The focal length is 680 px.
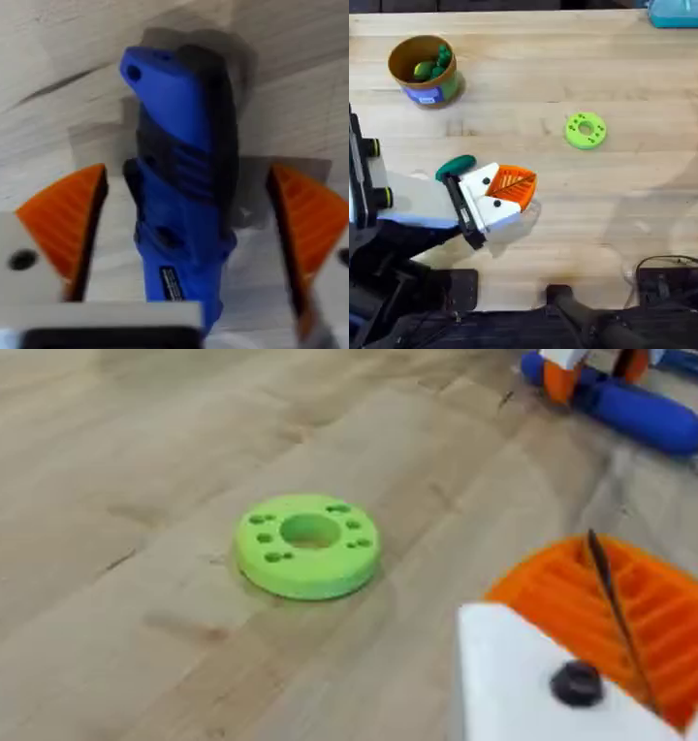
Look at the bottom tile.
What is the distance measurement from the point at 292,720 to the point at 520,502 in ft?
0.822

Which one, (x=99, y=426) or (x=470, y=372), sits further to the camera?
(x=470, y=372)

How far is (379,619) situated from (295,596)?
0.049 meters

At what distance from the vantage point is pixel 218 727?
0.328m

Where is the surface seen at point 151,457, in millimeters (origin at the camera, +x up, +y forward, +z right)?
(62, 496, -138)

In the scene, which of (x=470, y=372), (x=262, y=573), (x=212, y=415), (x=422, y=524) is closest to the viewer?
(x=262, y=573)

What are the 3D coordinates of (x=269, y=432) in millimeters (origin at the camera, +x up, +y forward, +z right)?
(89, 539, -61)

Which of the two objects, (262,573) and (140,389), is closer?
(262,573)

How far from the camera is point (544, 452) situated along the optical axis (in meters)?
0.553

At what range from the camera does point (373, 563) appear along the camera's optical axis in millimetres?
410

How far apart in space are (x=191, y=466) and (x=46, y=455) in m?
0.096

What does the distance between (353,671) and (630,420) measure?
374mm

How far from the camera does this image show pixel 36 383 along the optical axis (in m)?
0.562

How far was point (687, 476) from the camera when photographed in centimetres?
54.5

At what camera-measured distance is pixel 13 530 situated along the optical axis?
16.78 inches

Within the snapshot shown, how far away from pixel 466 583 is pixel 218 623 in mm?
150

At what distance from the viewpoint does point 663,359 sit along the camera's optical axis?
73.4 cm

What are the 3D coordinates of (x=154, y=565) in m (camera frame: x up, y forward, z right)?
(-0.011, 0.411, -0.111)

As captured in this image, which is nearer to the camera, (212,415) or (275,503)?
(275,503)

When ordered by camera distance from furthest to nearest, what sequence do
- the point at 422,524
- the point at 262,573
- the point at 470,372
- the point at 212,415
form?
1. the point at 470,372
2. the point at 212,415
3. the point at 422,524
4. the point at 262,573

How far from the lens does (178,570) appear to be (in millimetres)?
408

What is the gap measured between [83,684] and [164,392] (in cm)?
29.9

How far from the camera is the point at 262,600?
0.395 meters
